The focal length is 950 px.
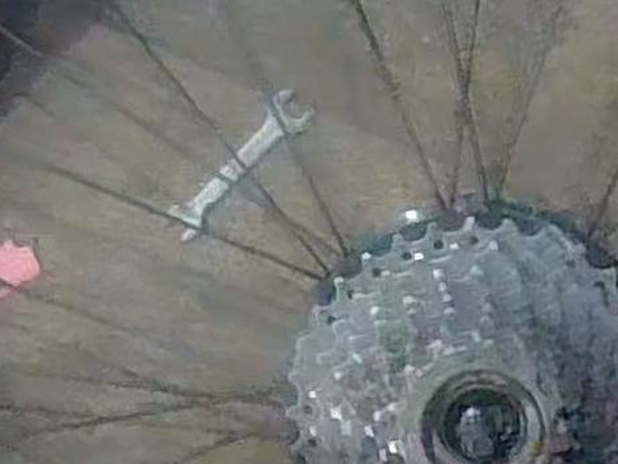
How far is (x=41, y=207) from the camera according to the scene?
0.45 meters

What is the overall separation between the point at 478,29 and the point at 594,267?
0.17m

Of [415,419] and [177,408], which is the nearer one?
[415,419]

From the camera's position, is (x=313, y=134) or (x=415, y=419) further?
(x=313, y=134)

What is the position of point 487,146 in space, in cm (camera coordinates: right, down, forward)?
(8.1, -3.9, 44.1)

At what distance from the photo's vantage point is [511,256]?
1.039 ft

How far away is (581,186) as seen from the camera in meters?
0.45

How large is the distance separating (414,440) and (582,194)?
199 mm

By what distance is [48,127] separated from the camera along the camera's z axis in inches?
17.89

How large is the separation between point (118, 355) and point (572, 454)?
22.3 centimetres

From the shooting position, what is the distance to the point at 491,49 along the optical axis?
1.471 ft

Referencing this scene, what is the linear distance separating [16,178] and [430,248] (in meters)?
0.22

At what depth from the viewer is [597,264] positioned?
1.045 ft

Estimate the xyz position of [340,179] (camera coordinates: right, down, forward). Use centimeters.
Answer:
(1.4, -2.4, 44.9)

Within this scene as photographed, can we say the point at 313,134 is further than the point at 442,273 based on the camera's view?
Yes

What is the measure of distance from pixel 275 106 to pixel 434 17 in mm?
85

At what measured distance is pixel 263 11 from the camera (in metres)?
0.46

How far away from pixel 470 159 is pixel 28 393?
9.07 inches

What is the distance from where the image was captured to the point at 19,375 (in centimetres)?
43.8

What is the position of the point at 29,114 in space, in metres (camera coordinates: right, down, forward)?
(-0.135, -0.057, 0.456)

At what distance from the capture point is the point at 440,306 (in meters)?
0.31
